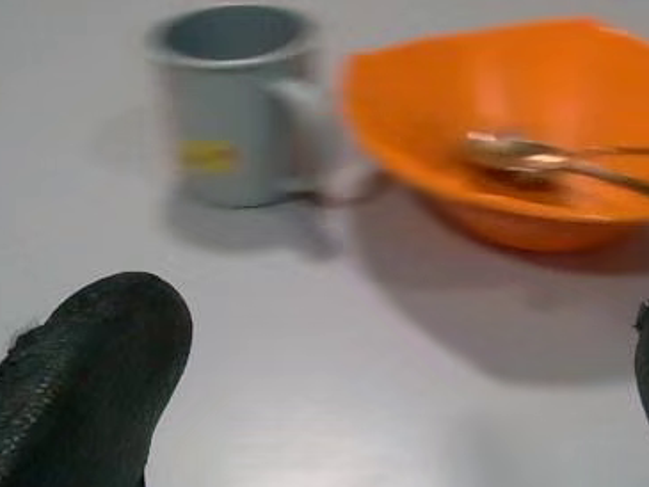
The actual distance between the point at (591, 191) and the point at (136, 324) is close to 11.6 inches.
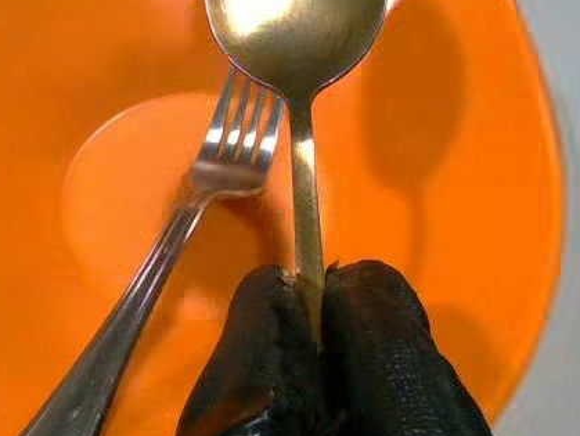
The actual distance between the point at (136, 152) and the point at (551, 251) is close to 4.7 inches.
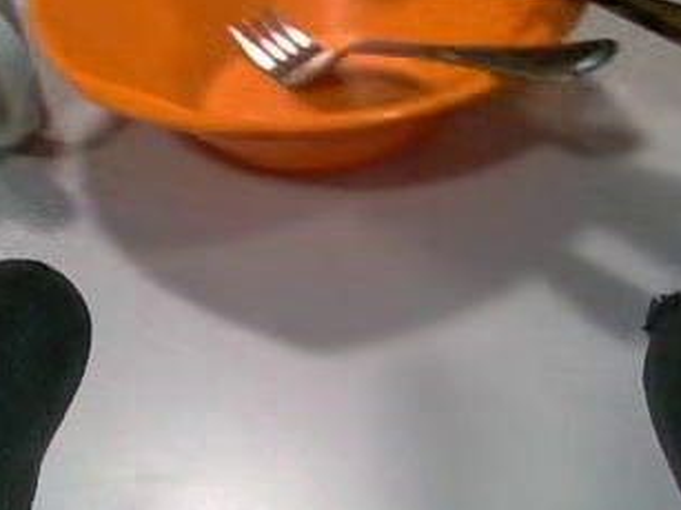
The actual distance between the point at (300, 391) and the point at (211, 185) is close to 3.7 inches.
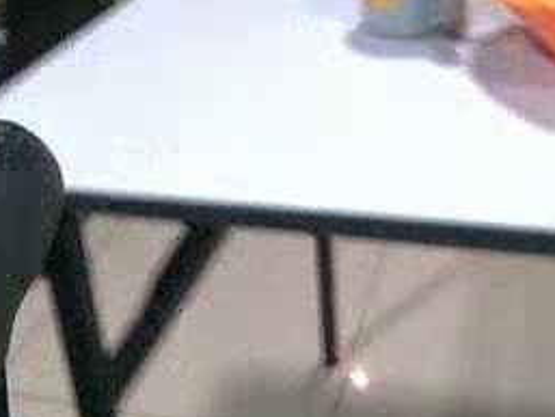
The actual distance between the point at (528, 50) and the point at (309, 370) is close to 28.5 inches.
